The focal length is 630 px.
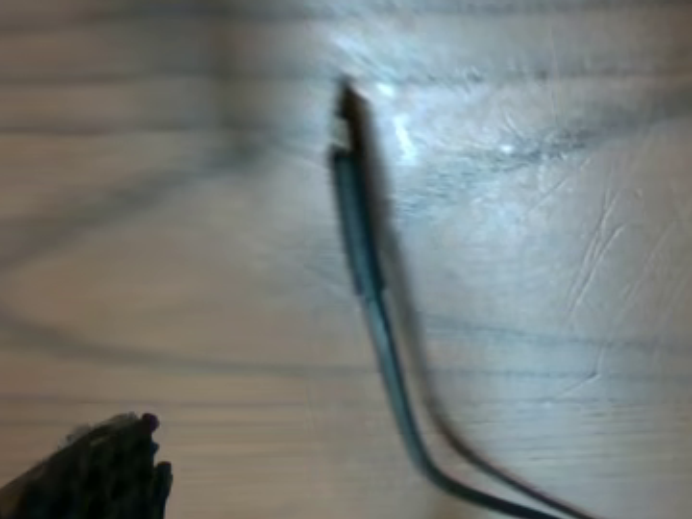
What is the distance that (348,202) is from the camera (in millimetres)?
124

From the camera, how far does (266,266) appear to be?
0.459 feet

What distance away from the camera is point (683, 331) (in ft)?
0.462

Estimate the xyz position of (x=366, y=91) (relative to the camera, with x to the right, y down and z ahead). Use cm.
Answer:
(0.4, -2.9, 10.8)

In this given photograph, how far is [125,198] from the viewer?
0.428 ft

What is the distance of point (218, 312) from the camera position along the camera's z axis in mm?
152

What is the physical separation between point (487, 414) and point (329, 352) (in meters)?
0.049

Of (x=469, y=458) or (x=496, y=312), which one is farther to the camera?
(x=469, y=458)

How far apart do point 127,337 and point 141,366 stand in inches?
0.45

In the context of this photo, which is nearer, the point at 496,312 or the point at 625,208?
the point at 625,208

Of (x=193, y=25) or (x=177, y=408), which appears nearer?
(x=193, y=25)

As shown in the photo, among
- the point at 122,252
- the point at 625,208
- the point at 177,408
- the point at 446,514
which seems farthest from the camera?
the point at 446,514

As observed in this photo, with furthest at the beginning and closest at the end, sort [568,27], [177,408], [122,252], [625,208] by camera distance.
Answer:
[177,408] > [122,252] > [625,208] > [568,27]

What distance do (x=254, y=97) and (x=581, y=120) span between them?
0.191 feet

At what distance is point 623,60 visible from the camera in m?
0.097

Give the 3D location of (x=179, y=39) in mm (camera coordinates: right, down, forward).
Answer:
(-27, -36, 105)

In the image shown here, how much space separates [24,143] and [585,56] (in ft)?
0.340

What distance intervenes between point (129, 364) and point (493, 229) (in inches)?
4.00

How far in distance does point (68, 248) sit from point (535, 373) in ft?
0.373

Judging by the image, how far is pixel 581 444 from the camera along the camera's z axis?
0.584 feet

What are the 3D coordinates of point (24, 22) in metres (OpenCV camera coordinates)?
(-0.052, -0.039, 0.106)

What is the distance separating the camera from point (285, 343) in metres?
0.158

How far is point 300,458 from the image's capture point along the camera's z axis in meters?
0.195
